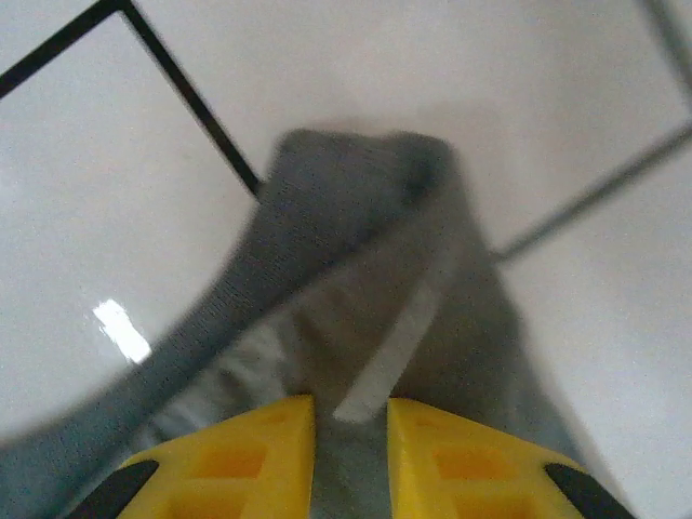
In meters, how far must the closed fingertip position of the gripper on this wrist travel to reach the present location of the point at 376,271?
0.034

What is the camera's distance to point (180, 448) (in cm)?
6.8

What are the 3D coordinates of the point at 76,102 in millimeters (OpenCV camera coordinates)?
(-63, -37, 99)

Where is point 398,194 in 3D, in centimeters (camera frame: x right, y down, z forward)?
(1.3, -1.6, 10.2)

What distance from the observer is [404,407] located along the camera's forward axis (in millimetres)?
85

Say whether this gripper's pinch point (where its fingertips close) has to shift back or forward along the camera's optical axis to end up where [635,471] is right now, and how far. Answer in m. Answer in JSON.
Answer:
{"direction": "forward", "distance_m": 0.027}

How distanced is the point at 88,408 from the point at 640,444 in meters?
0.150

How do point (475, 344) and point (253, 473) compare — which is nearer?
point (253, 473)

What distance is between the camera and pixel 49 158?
0.101 metres

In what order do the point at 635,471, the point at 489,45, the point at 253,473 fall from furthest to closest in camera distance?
the point at 635,471, the point at 489,45, the point at 253,473

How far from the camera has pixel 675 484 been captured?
12.1 centimetres

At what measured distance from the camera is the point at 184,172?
0.103 m

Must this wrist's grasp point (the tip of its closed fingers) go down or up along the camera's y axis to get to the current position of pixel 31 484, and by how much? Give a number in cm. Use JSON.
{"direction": "down", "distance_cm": 2.4}

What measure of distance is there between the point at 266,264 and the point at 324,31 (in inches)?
2.21

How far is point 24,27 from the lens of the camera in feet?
0.316

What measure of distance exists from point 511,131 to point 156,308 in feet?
0.324

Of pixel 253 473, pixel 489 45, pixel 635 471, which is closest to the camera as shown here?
pixel 253 473

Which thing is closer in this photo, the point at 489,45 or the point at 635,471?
the point at 489,45

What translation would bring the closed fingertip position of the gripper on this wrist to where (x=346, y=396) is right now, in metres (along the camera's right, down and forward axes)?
(-0.001, -0.002, 0.008)

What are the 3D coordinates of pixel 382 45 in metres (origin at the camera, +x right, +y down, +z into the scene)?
(0.009, -0.050, 0.099)

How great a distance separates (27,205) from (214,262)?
47mm

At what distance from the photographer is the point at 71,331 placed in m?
0.108

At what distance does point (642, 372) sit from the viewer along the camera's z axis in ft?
0.379

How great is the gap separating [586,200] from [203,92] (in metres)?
0.097

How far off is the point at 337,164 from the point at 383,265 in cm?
2.6

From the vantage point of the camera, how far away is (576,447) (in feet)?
0.387

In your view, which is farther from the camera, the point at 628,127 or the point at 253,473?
the point at 628,127
